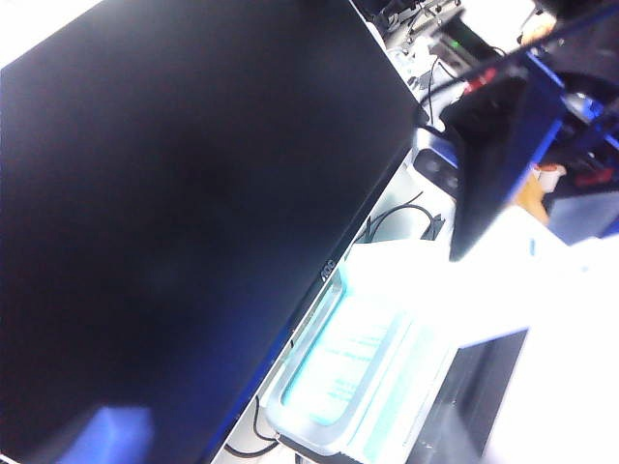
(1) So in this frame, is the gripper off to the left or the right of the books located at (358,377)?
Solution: left
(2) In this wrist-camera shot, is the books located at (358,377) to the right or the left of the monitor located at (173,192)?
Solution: right
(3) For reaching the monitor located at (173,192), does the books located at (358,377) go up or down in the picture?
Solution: up
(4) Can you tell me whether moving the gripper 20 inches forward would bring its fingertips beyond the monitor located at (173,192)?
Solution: yep
